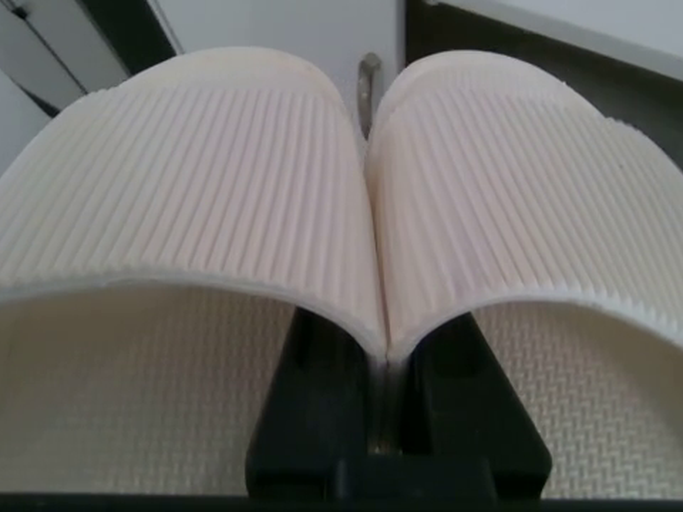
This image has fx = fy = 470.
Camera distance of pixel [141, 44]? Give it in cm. Looks like 69.4 centimeters.
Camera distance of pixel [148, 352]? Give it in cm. Looks like 13.3 centimeters.
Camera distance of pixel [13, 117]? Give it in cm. Looks like 161.2 centimeters.
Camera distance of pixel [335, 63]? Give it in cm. Looks like 38.0 centimeters.
